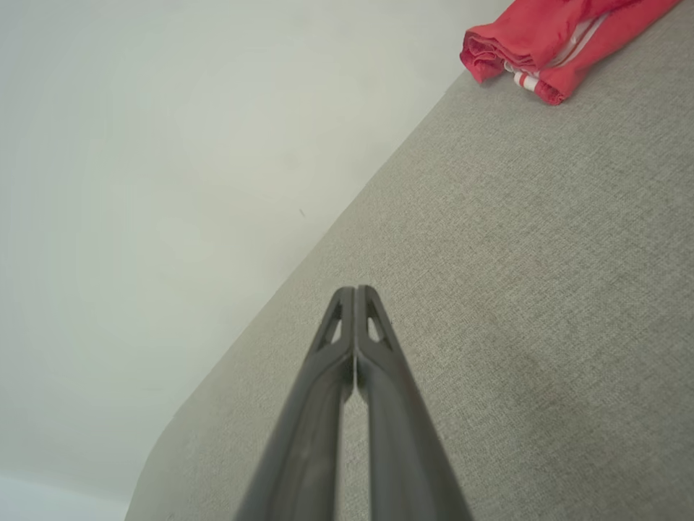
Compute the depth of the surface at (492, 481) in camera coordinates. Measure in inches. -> 6.0 inches
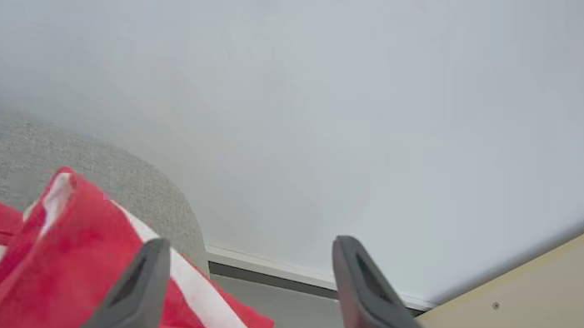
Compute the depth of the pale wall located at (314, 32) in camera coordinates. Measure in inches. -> 17.2 inches
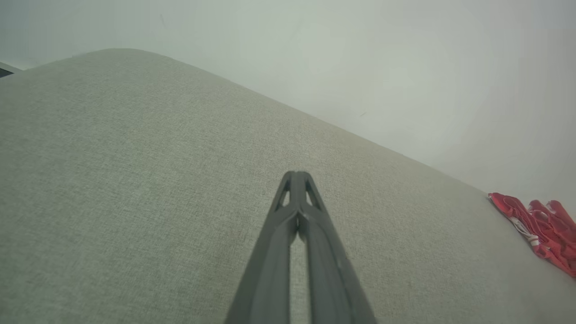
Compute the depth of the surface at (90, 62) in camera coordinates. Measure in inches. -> 12.4 inches
